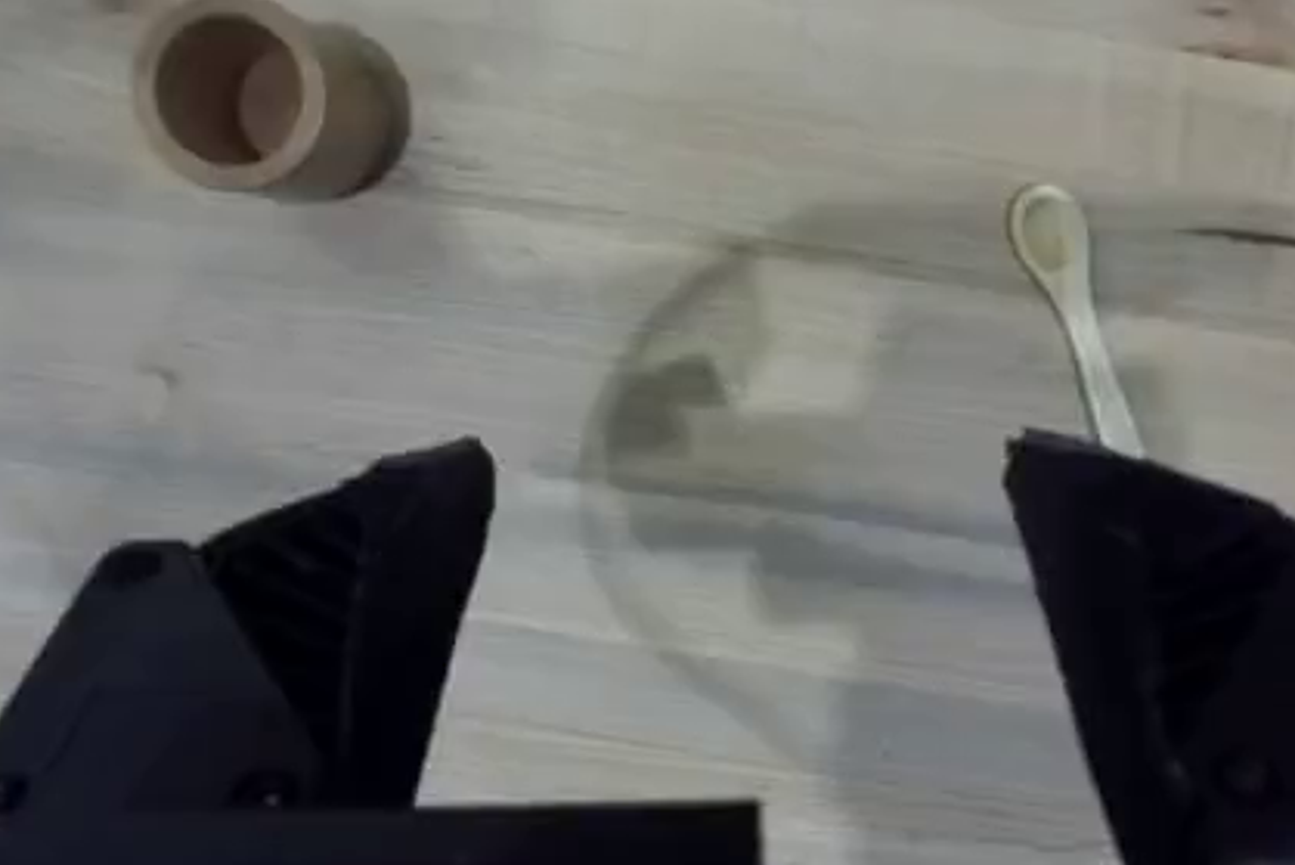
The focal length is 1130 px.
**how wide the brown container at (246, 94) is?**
The brown container at (246, 94): about 5.4 centimeters.

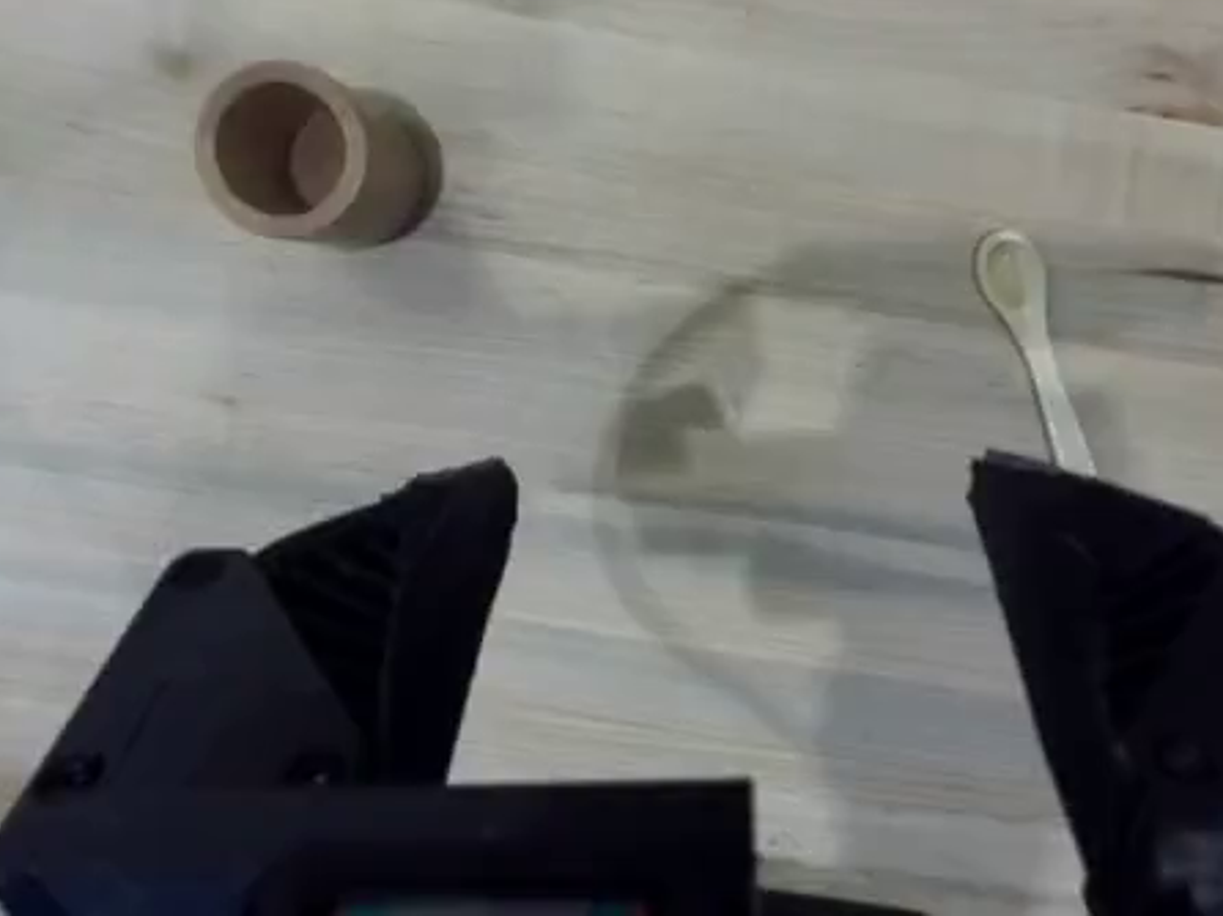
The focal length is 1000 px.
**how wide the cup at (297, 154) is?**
The cup at (297, 154): about 5.4 centimeters.

